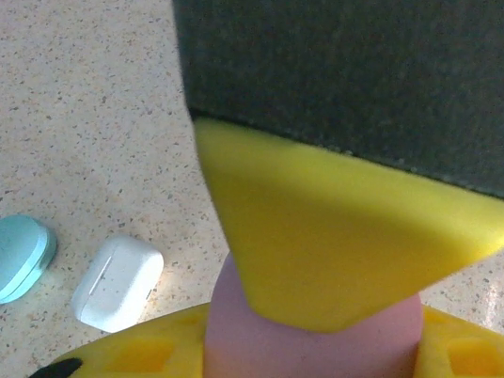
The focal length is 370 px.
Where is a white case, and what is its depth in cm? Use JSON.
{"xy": [118, 282], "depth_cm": 23.3}
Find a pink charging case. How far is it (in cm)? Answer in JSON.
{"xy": [310, 364], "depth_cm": 6.5}
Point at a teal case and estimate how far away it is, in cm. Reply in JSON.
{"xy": [21, 258], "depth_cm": 23.4}
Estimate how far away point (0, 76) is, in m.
0.324
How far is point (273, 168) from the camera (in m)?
0.035
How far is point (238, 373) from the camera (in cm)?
6.6
